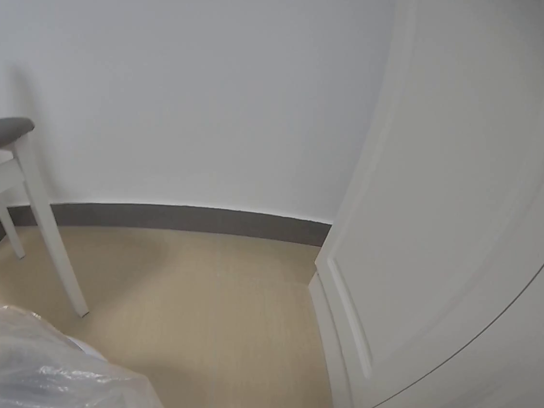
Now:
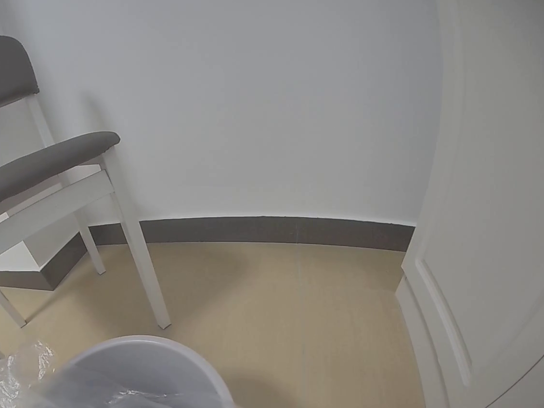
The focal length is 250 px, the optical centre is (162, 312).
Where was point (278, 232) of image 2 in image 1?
[201, 222]
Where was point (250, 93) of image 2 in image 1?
[183, 82]
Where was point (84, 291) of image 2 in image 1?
[3, 276]
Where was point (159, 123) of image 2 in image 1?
[87, 104]
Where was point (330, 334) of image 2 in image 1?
[242, 323]
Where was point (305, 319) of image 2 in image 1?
[219, 308]
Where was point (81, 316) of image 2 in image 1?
out of view
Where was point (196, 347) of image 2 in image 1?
[113, 336]
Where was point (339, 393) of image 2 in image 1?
[248, 379]
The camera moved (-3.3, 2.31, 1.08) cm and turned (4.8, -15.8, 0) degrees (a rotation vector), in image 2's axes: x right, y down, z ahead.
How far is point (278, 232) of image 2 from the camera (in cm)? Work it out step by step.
In image 1: (201, 222)
Lens distortion: too large to triangulate
Depth by eye ≈ 72.5 cm
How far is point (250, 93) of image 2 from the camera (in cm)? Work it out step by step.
In image 1: (183, 82)
Lens distortion: too large to triangulate
Depth by eye ≈ 47.0 cm
